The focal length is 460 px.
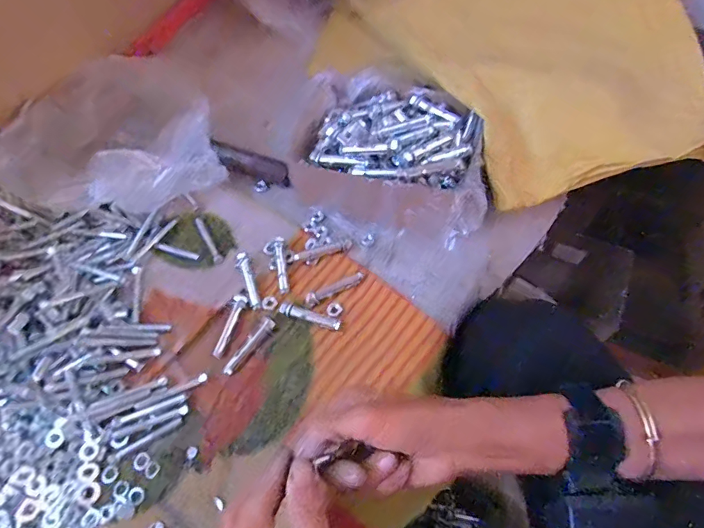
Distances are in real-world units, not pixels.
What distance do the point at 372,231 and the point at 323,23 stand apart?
311 millimetres

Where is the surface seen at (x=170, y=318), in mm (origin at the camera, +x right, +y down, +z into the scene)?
(-160, 49, 429)

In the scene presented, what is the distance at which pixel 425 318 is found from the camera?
16.36 inches

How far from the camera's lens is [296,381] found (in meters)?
0.40

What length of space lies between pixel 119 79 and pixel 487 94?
41.5 centimetres

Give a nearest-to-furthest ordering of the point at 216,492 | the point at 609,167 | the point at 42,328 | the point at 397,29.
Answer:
the point at 216,492 → the point at 42,328 → the point at 609,167 → the point at 397,29

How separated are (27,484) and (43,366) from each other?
87mm

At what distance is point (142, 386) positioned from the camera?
1.307 ft

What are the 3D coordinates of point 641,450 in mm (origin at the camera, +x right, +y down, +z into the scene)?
(189, 122, 283)

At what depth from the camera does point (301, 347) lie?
41.4 cm

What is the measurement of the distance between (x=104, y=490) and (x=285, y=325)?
18.0 cm

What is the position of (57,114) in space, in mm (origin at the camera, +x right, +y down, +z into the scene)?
(-314, -161, 527)

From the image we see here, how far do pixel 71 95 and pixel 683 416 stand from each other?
2.134 feet

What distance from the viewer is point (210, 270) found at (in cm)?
45.2

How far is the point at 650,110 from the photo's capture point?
0.51 meters

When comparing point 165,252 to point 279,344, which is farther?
point 165,252

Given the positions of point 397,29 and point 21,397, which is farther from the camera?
point 397,29

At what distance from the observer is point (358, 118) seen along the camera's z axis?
1.542 feet

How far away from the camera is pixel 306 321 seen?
42.1 cm

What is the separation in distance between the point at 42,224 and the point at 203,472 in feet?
0.96

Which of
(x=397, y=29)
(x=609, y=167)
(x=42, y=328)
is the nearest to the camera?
(x=42, y=328)

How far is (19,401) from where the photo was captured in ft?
1.26
